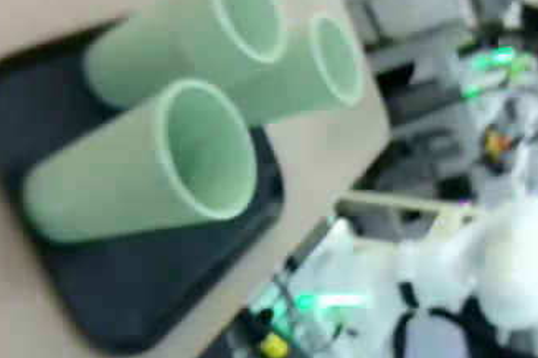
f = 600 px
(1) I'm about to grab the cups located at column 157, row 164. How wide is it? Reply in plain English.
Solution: In reality, the cups located at column 157, row 164 is 7.8 centimetres wide.
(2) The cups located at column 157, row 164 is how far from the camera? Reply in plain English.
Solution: Relative to the camera, the cups located at column 157, row 164 sits at a depth of 33.4 centimetres.
